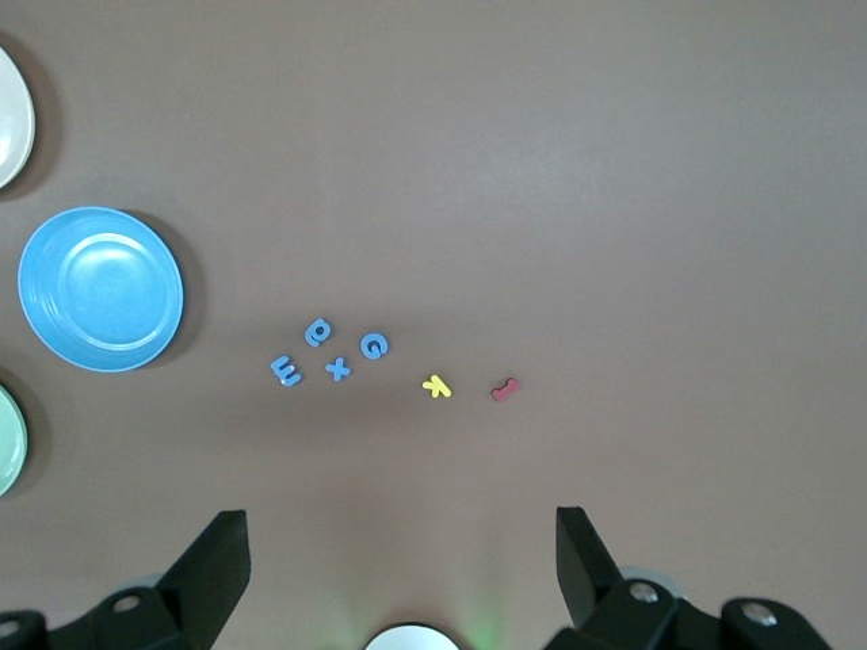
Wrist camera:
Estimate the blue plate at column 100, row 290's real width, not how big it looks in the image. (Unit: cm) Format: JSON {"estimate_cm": 19.2}
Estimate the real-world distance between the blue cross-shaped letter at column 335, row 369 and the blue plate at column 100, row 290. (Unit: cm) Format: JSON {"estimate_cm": 30.2}
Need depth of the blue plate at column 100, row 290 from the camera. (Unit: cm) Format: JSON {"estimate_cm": 63.8}
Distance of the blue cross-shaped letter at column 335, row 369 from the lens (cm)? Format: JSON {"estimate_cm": 65.1}
